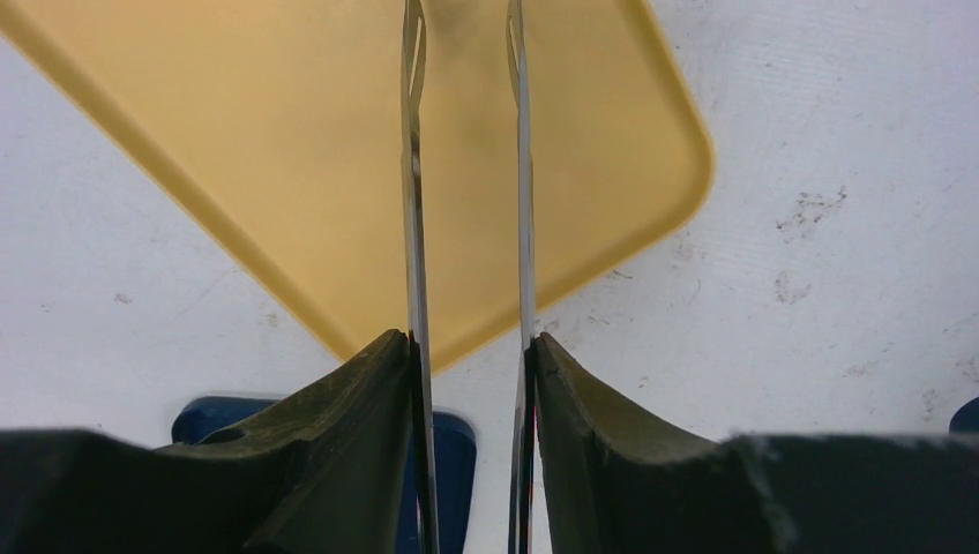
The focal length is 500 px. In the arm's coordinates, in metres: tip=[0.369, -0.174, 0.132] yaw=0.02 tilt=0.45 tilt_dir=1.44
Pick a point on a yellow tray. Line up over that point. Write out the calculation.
Yellow tray: at (239, 91)
Going straight down, the gripper lands at: (462, 217)
Error right in the picture ≈ -0.099 m
Error up in the picture ≈ 0.061 m
Picture right, in the arm's axes = (cos(yaw), sin(yaw)) = (cos(0.02), sin(0.02)) = (1.000, 0.020)
Picture up, in the arm's axes = (-sin(yaw), cos(yaw)) = (-0.020, 1.000)
Move = error right × picture right + error up × picture up = -0.099 × (1.000, 0.020) + 0.061 × (-0.020, 1.000) = (-0.100, 0.059) m
Target = tip + move = (0.369, -0.174) + (-0.100, 0.059) = (0.269, -0.115) m
Length of the move = √((-0.100)² + 0.059²) = 0.116 m
Lined up to begin with (within 0.02 m)? 0.116 ≥ 0.02, so no
